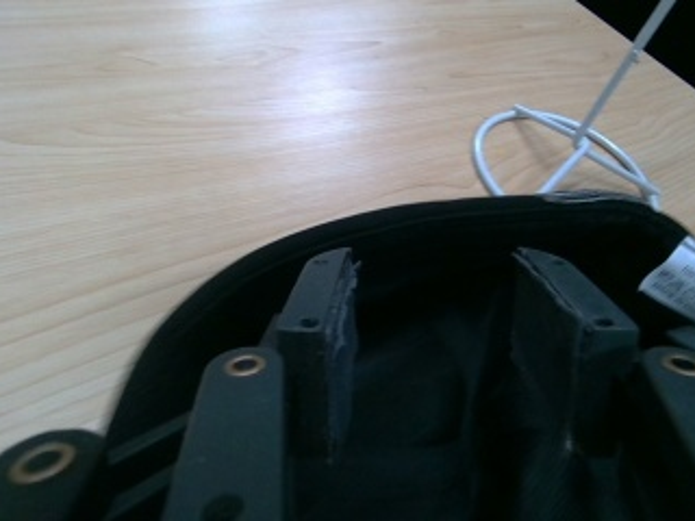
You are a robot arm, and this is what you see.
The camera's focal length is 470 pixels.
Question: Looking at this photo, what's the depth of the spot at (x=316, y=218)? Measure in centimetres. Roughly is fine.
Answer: 25 cm.

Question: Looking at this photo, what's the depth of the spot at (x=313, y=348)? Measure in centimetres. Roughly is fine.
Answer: 7 cm.

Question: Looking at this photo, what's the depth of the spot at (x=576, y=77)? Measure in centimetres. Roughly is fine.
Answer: 41 cm.

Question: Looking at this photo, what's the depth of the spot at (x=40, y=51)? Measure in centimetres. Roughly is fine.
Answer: 29 cm.

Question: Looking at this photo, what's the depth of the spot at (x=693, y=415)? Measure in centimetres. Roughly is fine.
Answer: 5 cm.

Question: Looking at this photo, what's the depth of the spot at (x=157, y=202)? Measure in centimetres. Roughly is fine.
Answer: 24 cm.

